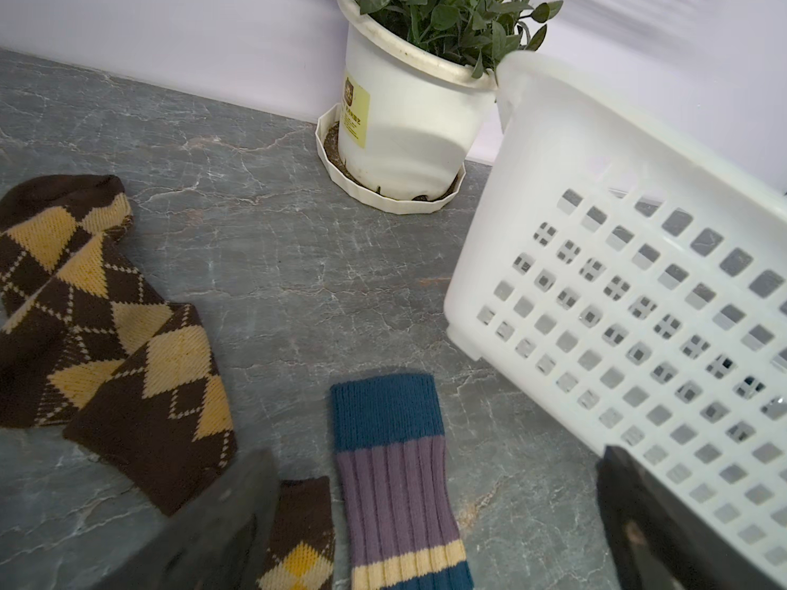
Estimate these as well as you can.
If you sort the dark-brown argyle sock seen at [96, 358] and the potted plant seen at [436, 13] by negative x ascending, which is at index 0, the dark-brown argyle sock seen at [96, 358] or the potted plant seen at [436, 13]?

the potted plant

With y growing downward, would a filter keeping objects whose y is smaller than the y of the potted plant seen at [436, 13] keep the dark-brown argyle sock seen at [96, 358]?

no

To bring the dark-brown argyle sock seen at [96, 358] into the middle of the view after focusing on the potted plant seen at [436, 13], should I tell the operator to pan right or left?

left

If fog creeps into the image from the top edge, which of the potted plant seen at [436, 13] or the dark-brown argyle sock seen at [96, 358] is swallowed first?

the potted plant

